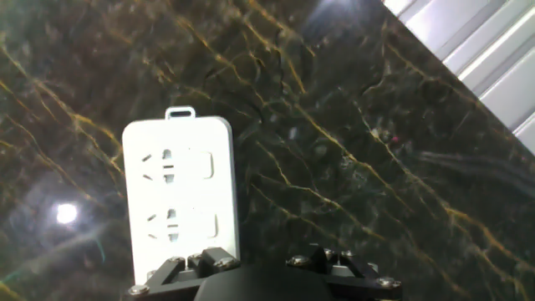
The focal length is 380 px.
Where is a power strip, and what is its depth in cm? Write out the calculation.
Position in the image: (179, 162)
Edges: (128, 198), (234, 188)
Size in the image = sqrt((234 - 128)**2 + (198 - 188)**2) = 106 px
Real size ~ 7.4 cm
Depth = focal length * real size / size in the image = 380 * 7.4 / 106 = 26.5 cm
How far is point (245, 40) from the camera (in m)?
0.283
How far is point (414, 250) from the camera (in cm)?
29.7
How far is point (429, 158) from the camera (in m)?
0.291
